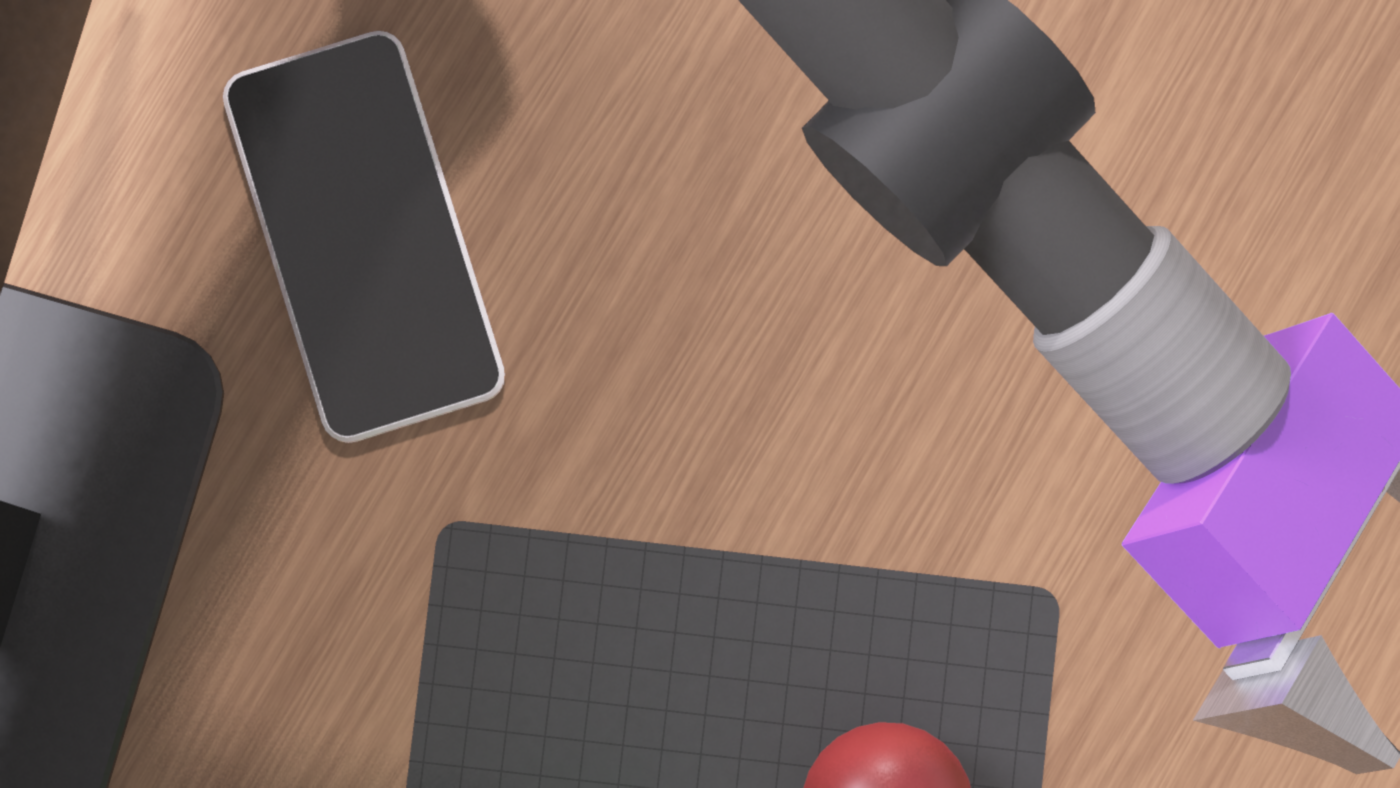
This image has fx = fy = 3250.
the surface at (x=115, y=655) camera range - 1.3 m
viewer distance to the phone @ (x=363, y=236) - 1.3 m
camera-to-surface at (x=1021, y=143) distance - 1.0 m
